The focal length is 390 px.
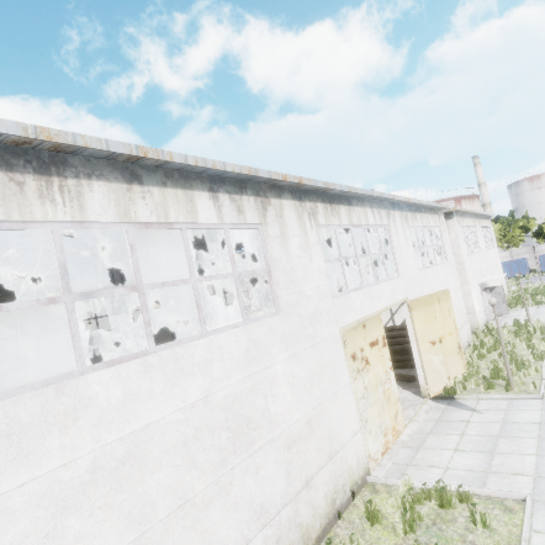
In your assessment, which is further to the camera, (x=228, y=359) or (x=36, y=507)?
(x=228, y=359)

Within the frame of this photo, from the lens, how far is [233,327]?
7.72m

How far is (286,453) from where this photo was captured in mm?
8136

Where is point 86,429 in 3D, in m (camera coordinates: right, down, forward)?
(-2.38, 2.03, 5.24)

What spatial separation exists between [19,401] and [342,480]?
7.50 m

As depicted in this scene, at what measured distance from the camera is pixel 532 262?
5655cm

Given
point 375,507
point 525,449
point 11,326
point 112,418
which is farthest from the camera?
point 11,326

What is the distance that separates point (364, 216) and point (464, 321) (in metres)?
12.2

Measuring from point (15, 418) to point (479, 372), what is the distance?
17.0 metres

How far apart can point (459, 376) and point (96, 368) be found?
1496 cm

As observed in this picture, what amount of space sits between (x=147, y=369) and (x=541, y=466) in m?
9.48

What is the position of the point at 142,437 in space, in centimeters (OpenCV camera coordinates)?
(-185, 237, 580)

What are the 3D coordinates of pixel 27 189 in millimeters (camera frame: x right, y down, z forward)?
(-3138, -1074, 5235)

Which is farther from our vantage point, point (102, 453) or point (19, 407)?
point (102, 453)

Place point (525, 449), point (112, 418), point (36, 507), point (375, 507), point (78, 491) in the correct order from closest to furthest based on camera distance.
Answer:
1. point (36, 507)
2. point (78, 491)
3. point (112, 418)
4. point (375, 507)
5. point (525, 449)

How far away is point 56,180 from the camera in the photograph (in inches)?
218

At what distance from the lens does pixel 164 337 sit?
84.0 ft

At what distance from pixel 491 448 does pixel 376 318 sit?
4703mm

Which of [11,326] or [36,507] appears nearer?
[36,507]

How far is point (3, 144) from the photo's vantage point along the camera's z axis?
511 cm

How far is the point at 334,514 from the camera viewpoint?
9.01 metres

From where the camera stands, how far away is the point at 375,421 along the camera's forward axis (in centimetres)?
1130

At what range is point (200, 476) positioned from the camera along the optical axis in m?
6.43
